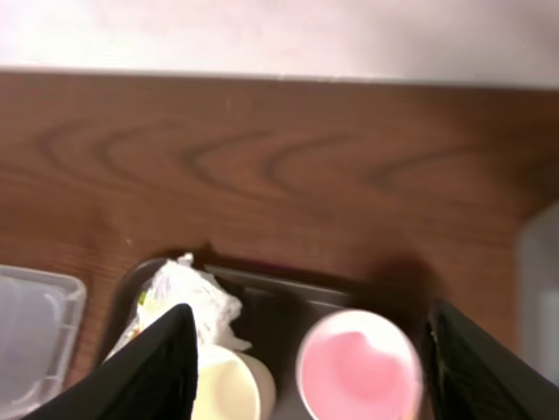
Operator: Tell me how far into the scene the pink cup sits, measured from the camera. A rough figure will do. Tell me briefly.
Robot: It's about 11 in away.
Operator: What translation, sideways and vertical only, points the jaws at the pink cup? A rough figure will do. Tell me briefly.
Robot: 1 in right and 6 in down to line up with the pink cup.
